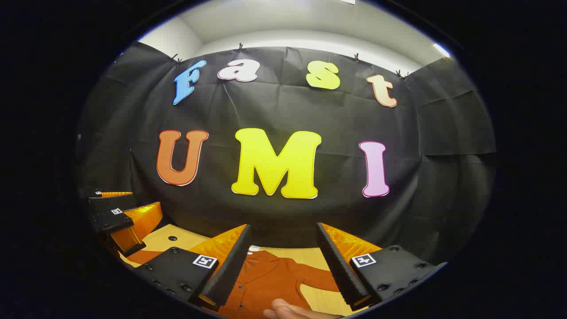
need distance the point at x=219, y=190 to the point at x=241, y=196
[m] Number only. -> 0.108
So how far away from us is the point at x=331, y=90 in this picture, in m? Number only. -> 0.549
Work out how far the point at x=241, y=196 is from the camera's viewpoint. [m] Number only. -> 0.554
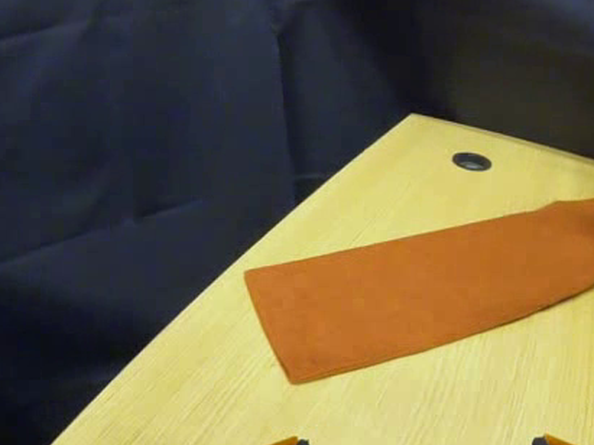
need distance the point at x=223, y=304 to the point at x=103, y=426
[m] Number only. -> 0.147
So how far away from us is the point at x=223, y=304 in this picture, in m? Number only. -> 0.365
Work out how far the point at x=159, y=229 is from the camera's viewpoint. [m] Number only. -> 0.726
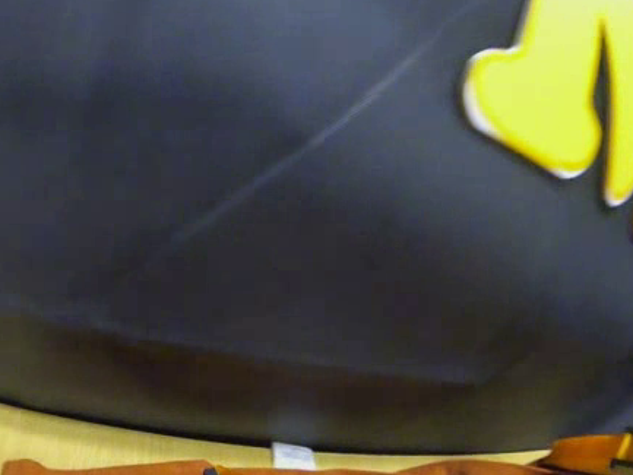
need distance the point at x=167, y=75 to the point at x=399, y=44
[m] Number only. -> 0.079
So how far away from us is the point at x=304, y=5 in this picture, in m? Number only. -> 0.131
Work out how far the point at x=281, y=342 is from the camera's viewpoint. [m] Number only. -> 0.235
